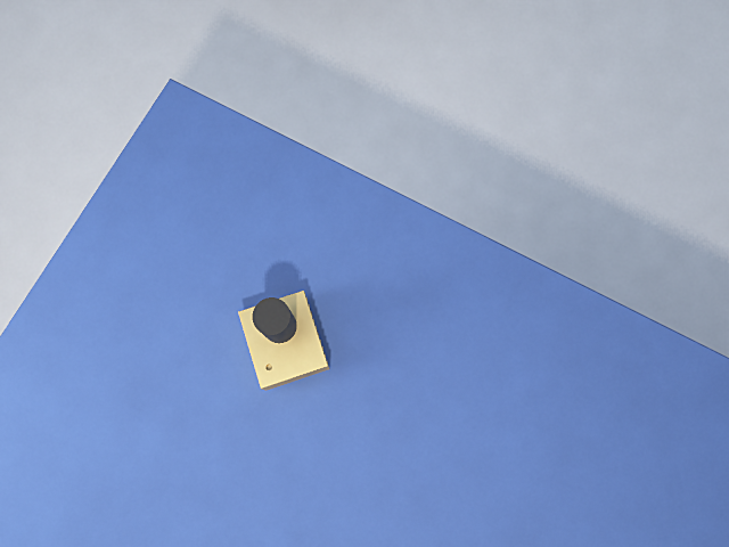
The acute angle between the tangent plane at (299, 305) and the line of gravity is 90 degrees.
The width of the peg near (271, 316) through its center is 35 millimeters.
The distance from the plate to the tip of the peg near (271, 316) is 63 millimeters.
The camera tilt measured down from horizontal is 77 degrees.
